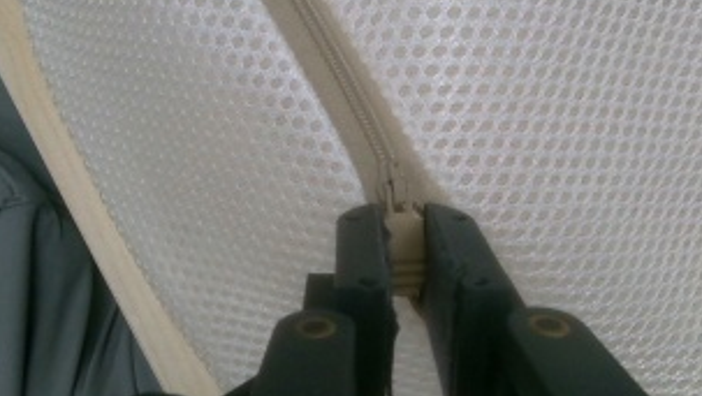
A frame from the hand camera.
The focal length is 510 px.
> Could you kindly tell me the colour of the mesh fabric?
White or pale grey
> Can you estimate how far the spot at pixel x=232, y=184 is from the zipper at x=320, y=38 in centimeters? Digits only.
4.2
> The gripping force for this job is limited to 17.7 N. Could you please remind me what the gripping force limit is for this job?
The gripping force limit is 17.7 N.
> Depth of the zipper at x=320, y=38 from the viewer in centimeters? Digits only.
12.5
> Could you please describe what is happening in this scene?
A dark two-fingered gripper is holding the beige pull tab of a zipper on a white mesh fabric item. The mesh has a pale beige trim along its left edge. Some dark greyish fabric is visible beyond it on the left.
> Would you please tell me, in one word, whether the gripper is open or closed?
Closed
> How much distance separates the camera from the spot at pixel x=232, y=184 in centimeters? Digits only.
12.6
